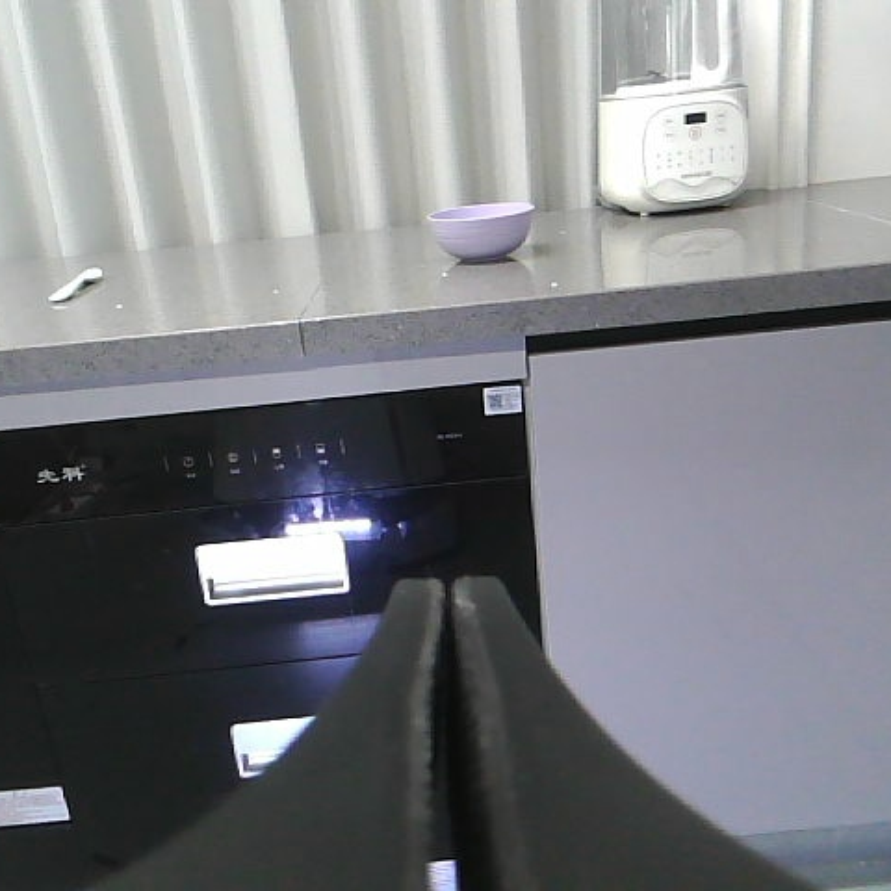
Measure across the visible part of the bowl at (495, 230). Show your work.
Physical span ≈ 11.6 cm
Edge pixels: (435, 236), (529, 228)
Span in pixels = √((529 - 435)² + (236 - 228)²) = 94 px
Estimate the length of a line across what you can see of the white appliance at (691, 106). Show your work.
Physical span ≈ 20.6 cm
Edge pixels: (600, 106), (747, 106)
Span in pixels = 747 - 600 = 147 px
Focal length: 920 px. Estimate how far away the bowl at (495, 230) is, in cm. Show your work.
Depth = focal length × physical span / span in pixels = 920 × 11.6 / 94 = 113.5 cm
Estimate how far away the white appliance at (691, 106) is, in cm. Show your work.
Depth = focal length × physical span / span in pixels = 920 × 20.6 / 147 = 128.9 cm
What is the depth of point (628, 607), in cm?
107.5
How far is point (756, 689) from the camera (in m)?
1.118
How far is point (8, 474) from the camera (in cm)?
100.1
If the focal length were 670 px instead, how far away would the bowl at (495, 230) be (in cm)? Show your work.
Depth = focal length × physical span / span in pixels = 670 × 11.6 / 94 = 82.7 cm
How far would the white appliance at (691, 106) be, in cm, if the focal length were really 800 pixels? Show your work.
Depth = focal length × physical span / span in pixels = 800 × 20.6 / 147 = 112.1 cm
